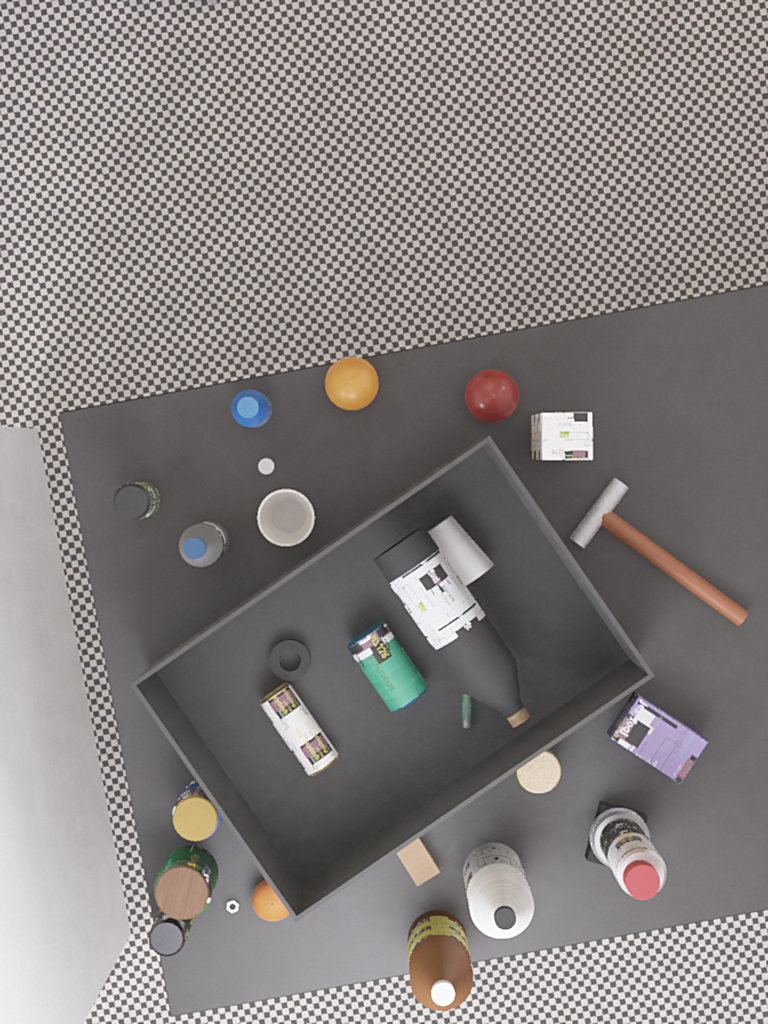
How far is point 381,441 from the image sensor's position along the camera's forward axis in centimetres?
303.9

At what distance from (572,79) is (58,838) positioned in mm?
1618

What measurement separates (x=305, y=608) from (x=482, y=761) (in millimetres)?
345

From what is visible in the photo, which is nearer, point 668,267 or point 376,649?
point 376,649

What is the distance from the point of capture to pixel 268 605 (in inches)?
119.81

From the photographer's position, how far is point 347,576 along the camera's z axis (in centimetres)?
304.2

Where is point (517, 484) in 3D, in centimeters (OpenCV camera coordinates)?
(18.3, -3.8, 282.2)

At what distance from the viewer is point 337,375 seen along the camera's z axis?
2.971 metres

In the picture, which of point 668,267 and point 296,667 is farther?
point 668,267

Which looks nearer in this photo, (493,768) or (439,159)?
(493,768)

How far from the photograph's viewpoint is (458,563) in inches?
116.98

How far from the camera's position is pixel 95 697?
12.276ft

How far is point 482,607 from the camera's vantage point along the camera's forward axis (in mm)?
3043

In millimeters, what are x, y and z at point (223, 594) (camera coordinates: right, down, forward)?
(-237, 122, 3046)

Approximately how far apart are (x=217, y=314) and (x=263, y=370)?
5.14 inches

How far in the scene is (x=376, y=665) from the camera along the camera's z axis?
2.981m

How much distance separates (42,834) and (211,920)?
29.0 centimetres

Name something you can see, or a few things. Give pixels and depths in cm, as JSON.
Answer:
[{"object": "bottle", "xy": [251, 408], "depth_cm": 289.0}, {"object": "hammer", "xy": [650, 550], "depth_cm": 301.8}]
